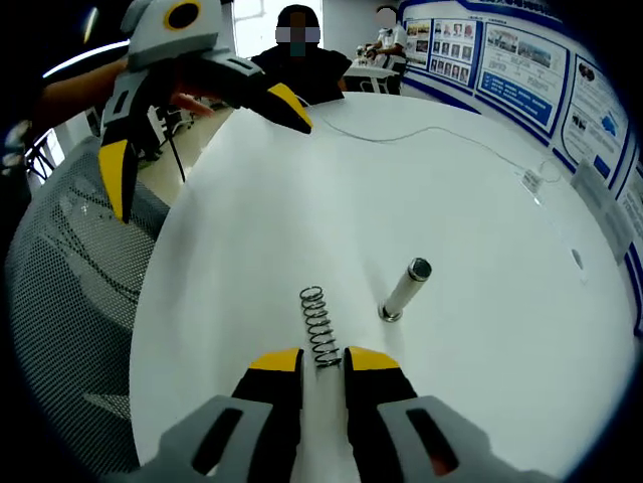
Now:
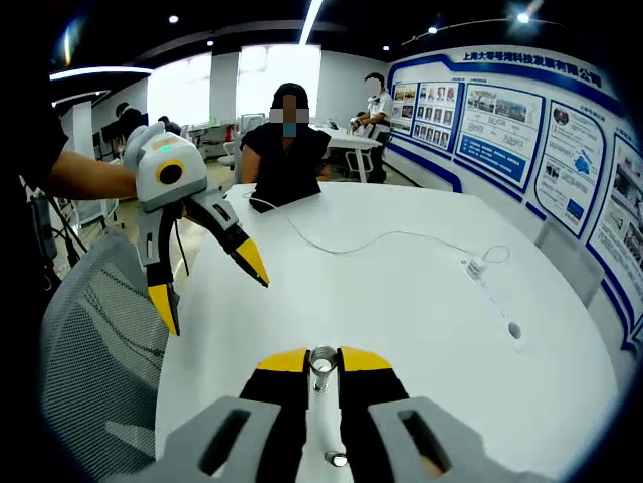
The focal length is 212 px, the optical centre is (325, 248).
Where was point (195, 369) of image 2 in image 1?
[177, 302]
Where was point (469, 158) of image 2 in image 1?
[492, 95]
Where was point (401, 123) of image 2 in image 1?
[416, 57]
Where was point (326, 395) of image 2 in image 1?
[395, 328]
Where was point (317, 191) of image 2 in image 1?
[340, 97]
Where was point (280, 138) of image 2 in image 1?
[289, 57]
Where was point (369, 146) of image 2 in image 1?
[385, 75]
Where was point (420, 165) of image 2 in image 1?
[439, 99]
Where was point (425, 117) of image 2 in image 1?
[442, 52]
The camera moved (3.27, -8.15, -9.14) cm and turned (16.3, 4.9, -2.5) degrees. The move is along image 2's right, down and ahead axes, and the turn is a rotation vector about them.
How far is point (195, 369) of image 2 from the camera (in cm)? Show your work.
In image 1: (177, 302)
Lens distortion: too large to triangulate
Estimated depth ≈ 20.3 cm
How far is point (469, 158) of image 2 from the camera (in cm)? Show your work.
In image 1: (492, 95)
Lens distortion: too large to triangulate
Estimated depth ≈ 199.8 cm
